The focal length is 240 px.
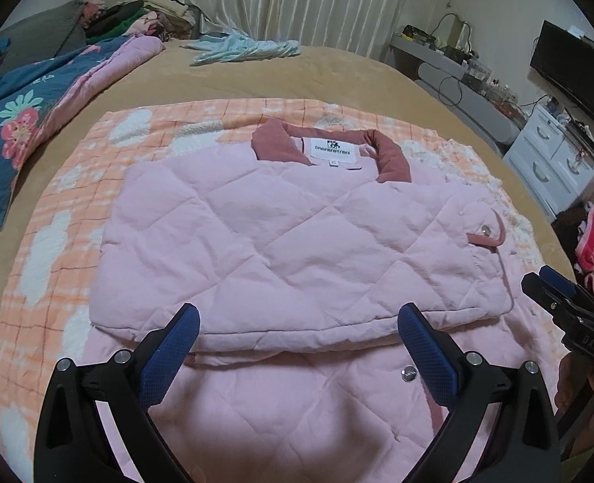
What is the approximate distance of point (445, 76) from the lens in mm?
1319

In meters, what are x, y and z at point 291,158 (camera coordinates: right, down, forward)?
(-0.006, -0.103, 0.291)

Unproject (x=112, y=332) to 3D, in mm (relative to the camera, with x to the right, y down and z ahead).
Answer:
(-134, 67, 130)

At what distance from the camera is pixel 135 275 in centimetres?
14.3

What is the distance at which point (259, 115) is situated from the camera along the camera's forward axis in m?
0.40

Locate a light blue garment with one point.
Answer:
(242, 48)

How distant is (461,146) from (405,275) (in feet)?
1.98

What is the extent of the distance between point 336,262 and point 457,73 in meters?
2.28

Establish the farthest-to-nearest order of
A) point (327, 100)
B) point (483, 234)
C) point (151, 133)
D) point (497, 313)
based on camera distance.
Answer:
point (327, 100) > point (151, 133) > point (483, 234) > point (497, 313)

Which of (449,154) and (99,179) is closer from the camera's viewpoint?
(99,179)

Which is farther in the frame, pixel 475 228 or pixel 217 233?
pixel 475 228

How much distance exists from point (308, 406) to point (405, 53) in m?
2.89

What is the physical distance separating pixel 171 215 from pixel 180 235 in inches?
0.93

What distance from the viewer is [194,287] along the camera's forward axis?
0.15 m

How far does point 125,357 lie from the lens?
0.199ft

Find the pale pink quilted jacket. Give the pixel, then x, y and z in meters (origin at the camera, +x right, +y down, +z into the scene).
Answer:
(297,234), at (0.001, -0.006, 0.179)

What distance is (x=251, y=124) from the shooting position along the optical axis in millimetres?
394

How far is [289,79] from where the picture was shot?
58.7 cm

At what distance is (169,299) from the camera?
0.14 m

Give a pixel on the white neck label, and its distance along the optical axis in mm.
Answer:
[333, 151], 341 mm

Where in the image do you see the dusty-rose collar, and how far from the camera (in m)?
(392, 155), 0.341 m

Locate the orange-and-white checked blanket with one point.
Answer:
(61, 210)
